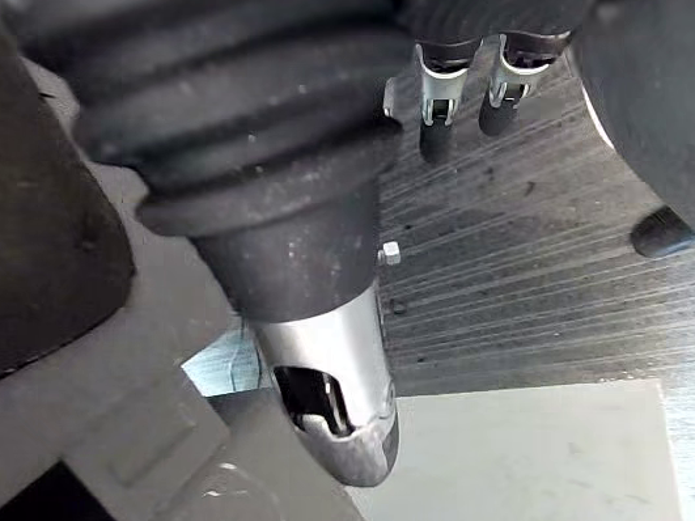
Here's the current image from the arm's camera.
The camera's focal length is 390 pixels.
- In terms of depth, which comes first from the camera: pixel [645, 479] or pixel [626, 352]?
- It looks like pixel [645, 479] is nearer.
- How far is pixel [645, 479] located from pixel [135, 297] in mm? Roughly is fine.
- Somewhere around 702 mm.
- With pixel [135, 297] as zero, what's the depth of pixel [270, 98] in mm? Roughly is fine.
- Roughly -104 mm.
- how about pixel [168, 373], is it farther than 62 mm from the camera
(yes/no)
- yes
